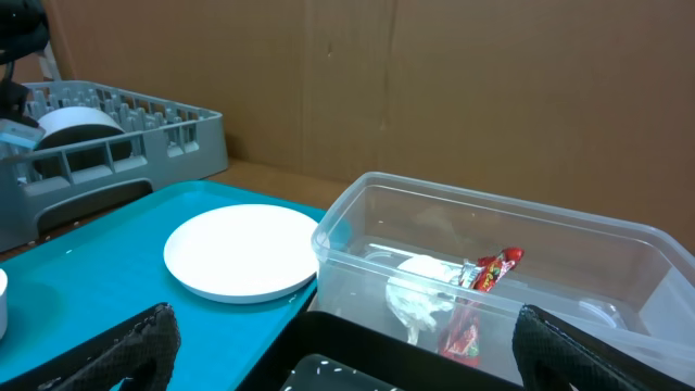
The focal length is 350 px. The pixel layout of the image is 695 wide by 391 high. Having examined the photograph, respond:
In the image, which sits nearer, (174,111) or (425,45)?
(425,45)

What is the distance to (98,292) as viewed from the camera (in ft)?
1.159

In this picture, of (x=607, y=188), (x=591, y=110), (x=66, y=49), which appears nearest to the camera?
(x=591, y=110)

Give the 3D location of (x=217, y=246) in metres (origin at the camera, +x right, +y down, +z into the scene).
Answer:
(-0.153, 0.063, 0.427)

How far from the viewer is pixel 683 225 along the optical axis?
501 millimetres

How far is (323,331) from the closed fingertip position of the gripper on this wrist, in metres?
0.217

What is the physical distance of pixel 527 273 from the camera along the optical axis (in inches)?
16.31

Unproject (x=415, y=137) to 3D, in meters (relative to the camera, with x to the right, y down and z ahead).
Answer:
(0.119, -0.095, 0.592)

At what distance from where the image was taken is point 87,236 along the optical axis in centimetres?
42.8

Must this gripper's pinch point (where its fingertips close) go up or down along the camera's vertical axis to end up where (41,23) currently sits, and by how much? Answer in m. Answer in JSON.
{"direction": "up", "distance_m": 0.197}

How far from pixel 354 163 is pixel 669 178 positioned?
465mm

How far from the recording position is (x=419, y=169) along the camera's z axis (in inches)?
24.09

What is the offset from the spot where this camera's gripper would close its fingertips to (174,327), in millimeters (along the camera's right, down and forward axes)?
(-46, 1, 0)

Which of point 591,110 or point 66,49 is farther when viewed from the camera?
point 66,49

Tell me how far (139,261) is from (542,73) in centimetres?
57.7

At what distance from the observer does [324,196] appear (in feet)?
1.993

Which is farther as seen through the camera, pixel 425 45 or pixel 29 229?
pixel 425 45

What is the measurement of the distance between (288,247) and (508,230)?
260 millimetres

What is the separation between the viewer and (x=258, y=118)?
2.244 feet

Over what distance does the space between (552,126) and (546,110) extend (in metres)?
0.026

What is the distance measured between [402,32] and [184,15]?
417 millimetres

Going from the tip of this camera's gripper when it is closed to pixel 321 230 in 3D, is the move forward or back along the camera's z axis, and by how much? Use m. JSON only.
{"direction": "forward", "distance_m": 0.214}

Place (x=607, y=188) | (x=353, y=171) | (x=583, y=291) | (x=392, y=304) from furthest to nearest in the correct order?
(x=353, y=171)
(x=607, y=188)
(x=583, y=291)
(x=392, y=304)

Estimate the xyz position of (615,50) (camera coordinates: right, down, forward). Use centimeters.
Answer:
(35.1, -18.6, 45.2)

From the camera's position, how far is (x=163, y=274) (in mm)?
386

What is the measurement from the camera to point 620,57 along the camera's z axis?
453 mm

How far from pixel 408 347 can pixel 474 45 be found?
0.434 m
